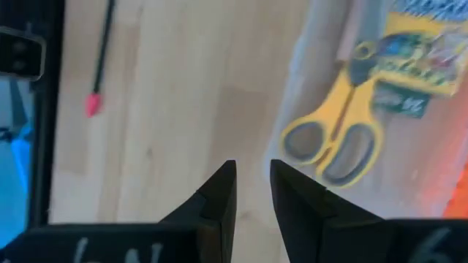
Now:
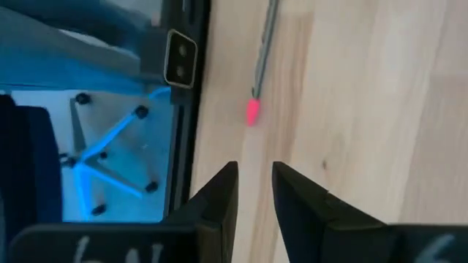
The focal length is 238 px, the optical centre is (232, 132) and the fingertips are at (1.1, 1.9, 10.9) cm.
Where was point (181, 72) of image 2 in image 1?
[19, 65]
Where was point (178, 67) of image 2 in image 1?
[15, 61]
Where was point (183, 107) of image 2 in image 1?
[41, 93]
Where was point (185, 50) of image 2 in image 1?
[24, 45]
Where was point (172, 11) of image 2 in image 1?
[7, 9]
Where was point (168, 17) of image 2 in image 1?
[3, 14]
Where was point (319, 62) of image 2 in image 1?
[144, 66]
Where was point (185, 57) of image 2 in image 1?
[24, 52]
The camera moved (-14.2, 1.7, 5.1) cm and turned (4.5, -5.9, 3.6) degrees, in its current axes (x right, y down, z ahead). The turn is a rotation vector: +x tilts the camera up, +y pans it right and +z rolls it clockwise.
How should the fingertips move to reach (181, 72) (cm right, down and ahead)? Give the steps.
In image 1: (19, 65)
Lens distortion: small
Without the rotation = (19, 65) rotated by (-4.5, 5.9, -3.6) degrees = (60, 101)
Parallax in x = 60 - 181 = -121 px
Pixels from centre = 60 - 232 = -172 px
Depth = (focal length * move right - pixels from centre * move ahead) / parallax = (238 * (-14.2) - (-172) * 5.1) / (-121) = (-3379.6 - (-877.2)) / (-121) = -2502.4 / (-121) = 20.7 cm
Right of the camera = (x - centre x) * depth / focal length = (181 - 232) * 20.7 / 238 = -4.4 cm
Down from the camera = (y - centre y) * depth / focal length = (72 - 132) * 20.7 / 238 = -5.2 cm
From the fingertips = (right, down, depth) - fingertips = (-4.4, -5.2, 20.7) - (1.1, 1.9, 10.9) = (-5.5, -7.1, 9.8) cm
Would the fingertips close on that exact spot? no
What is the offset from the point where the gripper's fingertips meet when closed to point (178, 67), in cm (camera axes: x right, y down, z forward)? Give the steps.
In image 1: (15, 61)
Lens distortion: small
Without the rotation = (15, 61) rotated by (-4.5, 5.9, -3.6) degrees = (56, 97)
Parallax in x = 56 - 178 = -122 px
Pixels from centre = 56 - 232 = -176 px
Depth = (focal length * move right - pixels from centre * move ahead) / parallax = (238 * (-14.2) - (-176) * 5.1) / (-122) = (-3379.6 - (-897.6)) / (-122) = -2482 / (-122) = 20.3 cm
Right of the camera = (x - centre x) * depth / focal length = (178 - 232) * 20.3 / 238 = -4.6 cm
Down from the camera = (y - centre y) * depth / focal length = (67 - 132) * 20.3 / 238 = -5.5 cm
From the fingertips = (right, down, depth) - fingertips = (-4.6, -5.5, 20.3) - (1.1, 1.9, 10.9) = (-5.7, -7.4, 9.4) cm
Would the fingertips close on that exact spot? no
